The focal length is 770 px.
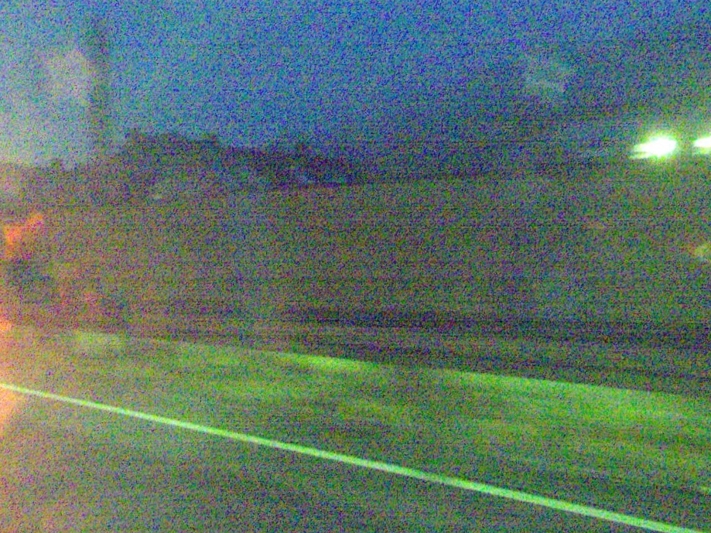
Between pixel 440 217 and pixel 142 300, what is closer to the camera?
pixel 440 217

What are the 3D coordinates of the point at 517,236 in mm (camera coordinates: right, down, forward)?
(1444, -265, 7057)

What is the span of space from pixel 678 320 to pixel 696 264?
1.47 feet

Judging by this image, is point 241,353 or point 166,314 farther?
point 166,314

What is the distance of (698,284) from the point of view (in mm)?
6188

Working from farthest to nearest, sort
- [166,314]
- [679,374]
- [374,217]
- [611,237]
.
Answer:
[166,314]
[374,217]
[611,237]
[679,374]

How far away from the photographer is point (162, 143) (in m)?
65.4

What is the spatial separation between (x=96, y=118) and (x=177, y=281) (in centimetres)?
1052

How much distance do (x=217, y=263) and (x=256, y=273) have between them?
0.63 m

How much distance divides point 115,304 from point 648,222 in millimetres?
7159

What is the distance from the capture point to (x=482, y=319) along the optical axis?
23.9 ft

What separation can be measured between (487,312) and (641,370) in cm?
193

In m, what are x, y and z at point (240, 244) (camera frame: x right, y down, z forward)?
(-1.38, -0.26, 9.20)

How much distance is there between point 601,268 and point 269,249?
151 inches

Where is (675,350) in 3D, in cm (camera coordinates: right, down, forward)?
(210, 53, 528)

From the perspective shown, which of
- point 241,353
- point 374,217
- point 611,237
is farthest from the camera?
point 241,353

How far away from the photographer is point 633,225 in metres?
6.47

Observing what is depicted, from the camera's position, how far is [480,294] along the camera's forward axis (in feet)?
24.1

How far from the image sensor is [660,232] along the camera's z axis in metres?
6.34

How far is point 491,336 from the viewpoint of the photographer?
6096mm

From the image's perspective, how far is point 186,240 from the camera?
9.84 meters

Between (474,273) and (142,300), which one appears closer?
(474,273)

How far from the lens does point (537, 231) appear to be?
6964 mm
